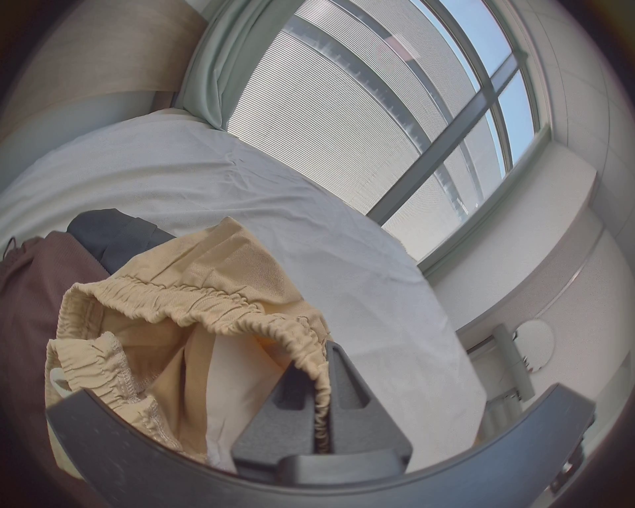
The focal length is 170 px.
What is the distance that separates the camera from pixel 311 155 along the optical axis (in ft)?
3.315

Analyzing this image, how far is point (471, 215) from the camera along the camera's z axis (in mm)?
1482

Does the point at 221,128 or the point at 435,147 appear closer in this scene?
the point at 221,128

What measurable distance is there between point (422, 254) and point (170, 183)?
2207 millimetres

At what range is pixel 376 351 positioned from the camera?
0.336 metres

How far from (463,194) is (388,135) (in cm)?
104.3

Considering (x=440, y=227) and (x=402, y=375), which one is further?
(x=440, y=227)

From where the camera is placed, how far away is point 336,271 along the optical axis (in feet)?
1.495

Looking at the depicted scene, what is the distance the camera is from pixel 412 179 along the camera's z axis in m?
1.192

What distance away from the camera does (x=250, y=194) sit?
1.445 feet

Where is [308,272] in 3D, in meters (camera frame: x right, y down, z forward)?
(-0.018, 0.040, 0.378)

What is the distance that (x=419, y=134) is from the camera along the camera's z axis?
1017mm

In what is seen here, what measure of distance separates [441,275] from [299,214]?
196.3cm

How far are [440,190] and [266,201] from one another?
1554 millimetres

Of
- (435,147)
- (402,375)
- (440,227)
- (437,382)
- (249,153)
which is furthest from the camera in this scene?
(440,227)

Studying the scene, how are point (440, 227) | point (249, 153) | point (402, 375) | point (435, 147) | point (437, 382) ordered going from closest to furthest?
point (402, 375) < point (437, 382) < point (249, 153) < point (435, 147) < point (440, 227)

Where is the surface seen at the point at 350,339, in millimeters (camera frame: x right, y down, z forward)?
(66, 170, 316)

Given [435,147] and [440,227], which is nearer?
[435,147]

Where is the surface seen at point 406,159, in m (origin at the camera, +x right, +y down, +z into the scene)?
(0.712, -0.754, 1.161)

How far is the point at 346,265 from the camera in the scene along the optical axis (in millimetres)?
518

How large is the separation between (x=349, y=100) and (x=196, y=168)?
0.971m

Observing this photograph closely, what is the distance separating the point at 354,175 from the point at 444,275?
156.4 cm

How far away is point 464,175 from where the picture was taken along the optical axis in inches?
46.86
